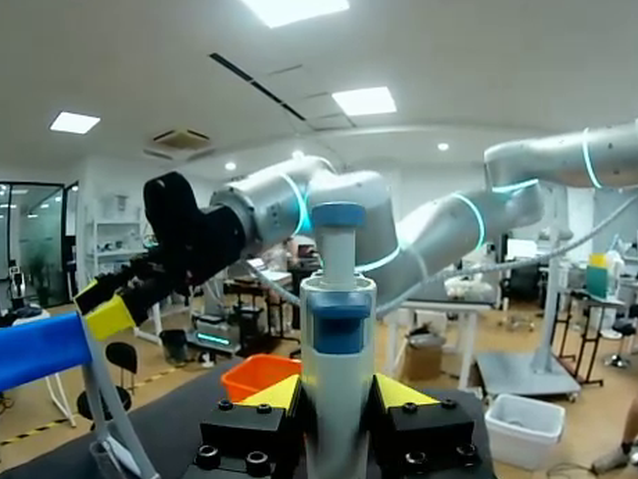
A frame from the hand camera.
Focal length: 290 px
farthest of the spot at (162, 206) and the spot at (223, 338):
spot at (223, 338)
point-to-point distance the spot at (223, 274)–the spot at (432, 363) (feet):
7.4
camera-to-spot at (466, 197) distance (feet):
1.3
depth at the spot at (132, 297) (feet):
0.6
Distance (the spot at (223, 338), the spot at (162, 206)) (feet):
8.4
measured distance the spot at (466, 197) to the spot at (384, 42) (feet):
6.9
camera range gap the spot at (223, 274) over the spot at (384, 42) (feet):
3.9
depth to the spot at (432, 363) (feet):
6.6
